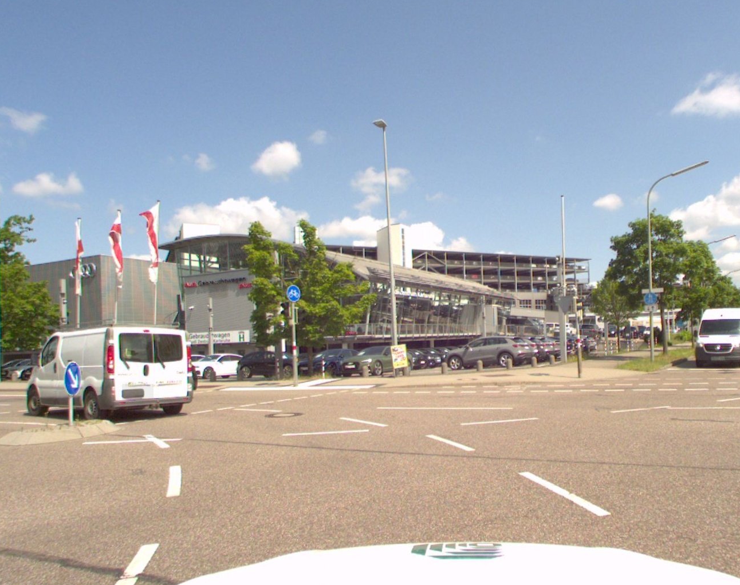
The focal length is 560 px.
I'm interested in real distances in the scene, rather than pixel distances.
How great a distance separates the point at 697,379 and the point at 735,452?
12.3 meters

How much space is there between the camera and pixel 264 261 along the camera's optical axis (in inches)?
919

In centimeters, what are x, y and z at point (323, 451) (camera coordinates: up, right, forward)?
(-225, -61, 794)

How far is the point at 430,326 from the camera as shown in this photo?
59801 millimetres

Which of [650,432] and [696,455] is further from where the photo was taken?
[650,432]

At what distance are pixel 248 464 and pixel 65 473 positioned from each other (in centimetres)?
241

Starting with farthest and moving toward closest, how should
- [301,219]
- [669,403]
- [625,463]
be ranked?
[301,219], [669,403], [625,463]

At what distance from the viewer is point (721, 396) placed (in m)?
12.0

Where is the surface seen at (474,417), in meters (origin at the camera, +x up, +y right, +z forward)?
(-2.44, 2.10, 10.64)

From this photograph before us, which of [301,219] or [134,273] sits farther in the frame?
[134,273]

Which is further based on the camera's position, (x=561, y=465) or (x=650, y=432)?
(x=650, y=432)

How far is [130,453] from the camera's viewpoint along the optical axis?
882 centimetres

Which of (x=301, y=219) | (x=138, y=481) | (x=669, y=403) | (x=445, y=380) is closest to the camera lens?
(x=138, y=481)

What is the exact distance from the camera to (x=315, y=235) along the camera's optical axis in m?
24.8

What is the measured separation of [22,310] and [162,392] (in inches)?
1123

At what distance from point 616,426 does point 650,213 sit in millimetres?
24038

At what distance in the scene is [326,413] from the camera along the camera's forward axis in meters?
12.5

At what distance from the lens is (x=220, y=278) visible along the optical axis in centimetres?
5284

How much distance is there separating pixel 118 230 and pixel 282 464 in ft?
86.2

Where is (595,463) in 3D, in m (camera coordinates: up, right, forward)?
(-2.05, 2.74, 6.29)

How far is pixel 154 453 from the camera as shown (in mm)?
8667

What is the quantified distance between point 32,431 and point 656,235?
27.6 meters

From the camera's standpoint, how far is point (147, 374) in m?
11.9
